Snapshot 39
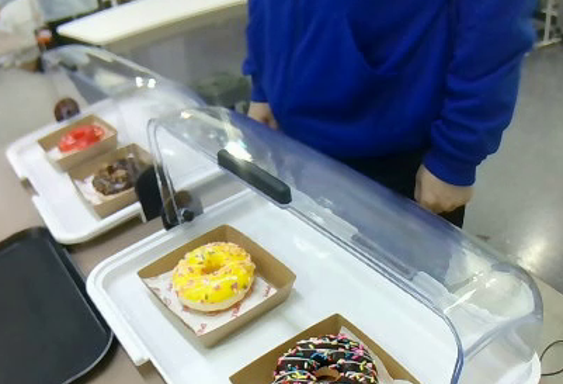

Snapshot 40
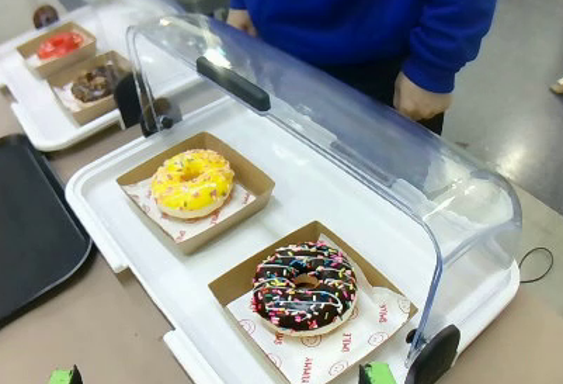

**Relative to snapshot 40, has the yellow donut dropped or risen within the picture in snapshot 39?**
Dropped

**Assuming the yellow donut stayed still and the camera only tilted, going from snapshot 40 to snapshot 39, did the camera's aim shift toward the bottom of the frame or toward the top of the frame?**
Toward the top of the frame

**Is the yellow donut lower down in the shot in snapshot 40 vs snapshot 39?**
No

